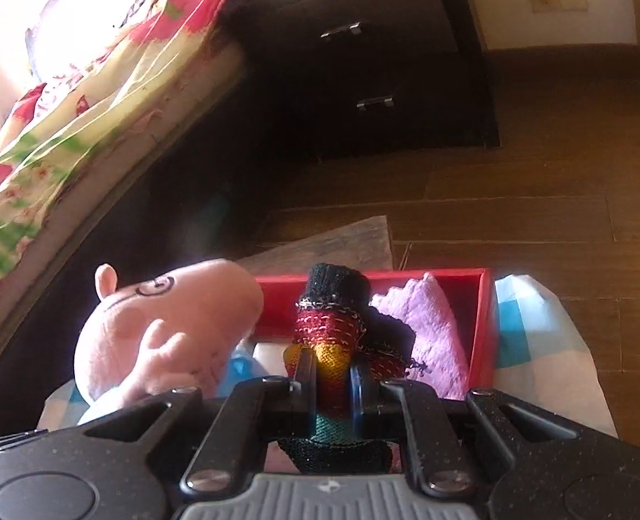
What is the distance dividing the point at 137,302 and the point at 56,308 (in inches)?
20.39

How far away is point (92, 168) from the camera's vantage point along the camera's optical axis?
608 mm

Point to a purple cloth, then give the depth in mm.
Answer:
[427,323], 241 mm

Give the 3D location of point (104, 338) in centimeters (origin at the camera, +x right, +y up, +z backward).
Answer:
(-10.0, -3.6, -16.9)

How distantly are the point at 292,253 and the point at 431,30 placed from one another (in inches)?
22.68

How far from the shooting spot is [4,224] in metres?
0.495

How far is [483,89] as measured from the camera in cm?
76.9

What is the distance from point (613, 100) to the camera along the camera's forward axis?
0.818 meters

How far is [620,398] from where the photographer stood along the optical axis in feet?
1.327

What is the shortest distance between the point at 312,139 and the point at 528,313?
2.909 ft

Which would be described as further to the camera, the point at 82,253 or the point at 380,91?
the point at 380,91

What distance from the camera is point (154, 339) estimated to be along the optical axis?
16.1cm

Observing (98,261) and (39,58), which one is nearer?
(98,261)

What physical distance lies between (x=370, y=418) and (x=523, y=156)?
88.6 cm

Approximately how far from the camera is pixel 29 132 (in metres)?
0.736

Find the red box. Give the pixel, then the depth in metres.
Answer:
(484,323), 0.207 metres

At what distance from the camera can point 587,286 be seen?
539 millimetres

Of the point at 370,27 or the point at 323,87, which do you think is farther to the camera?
the point at 323,87

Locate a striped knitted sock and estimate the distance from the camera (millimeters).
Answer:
(331, 323), 129 millimeters

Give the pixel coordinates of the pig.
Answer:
[172,323]

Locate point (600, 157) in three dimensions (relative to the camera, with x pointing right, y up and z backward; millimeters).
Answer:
(600, 222, -707)
